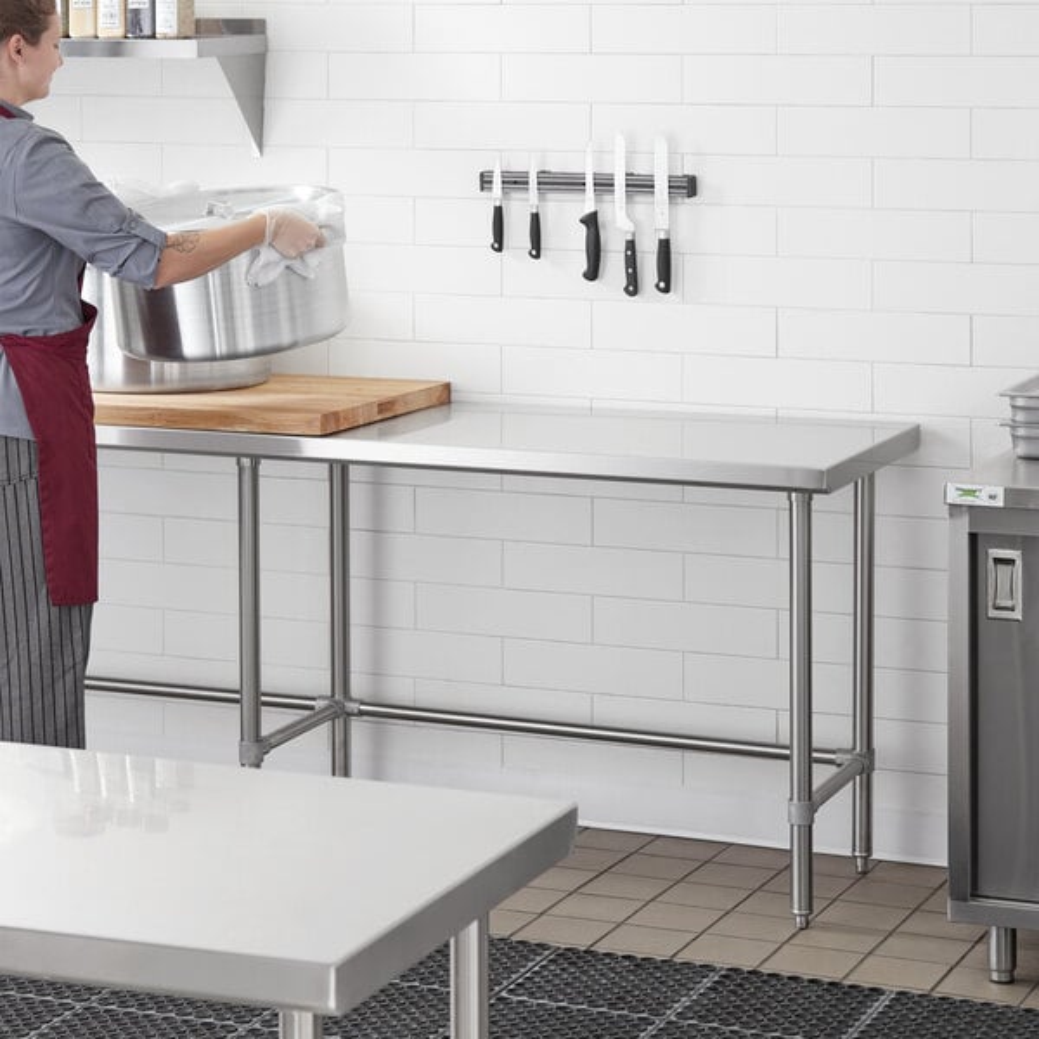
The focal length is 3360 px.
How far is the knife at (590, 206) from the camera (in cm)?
710.2
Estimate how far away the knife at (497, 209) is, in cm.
722.6
